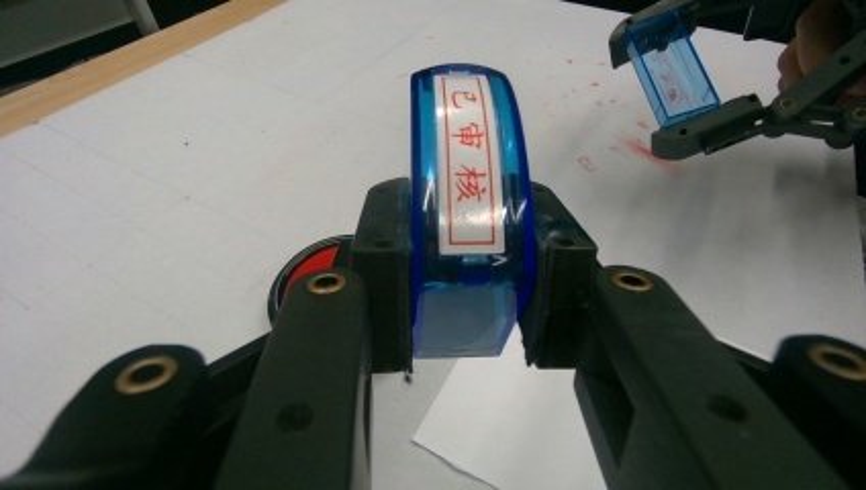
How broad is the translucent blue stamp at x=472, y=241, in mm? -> Around 24 mm across.
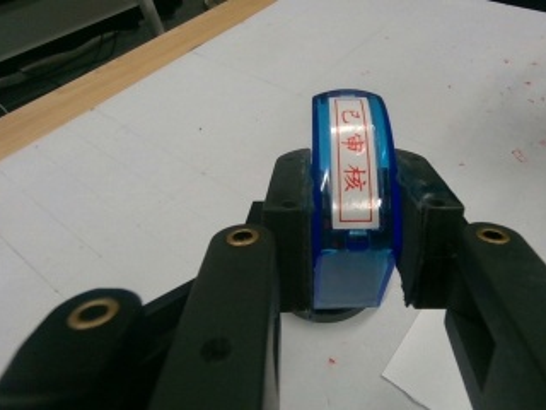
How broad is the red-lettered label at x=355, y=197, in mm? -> Around 12 mm across.
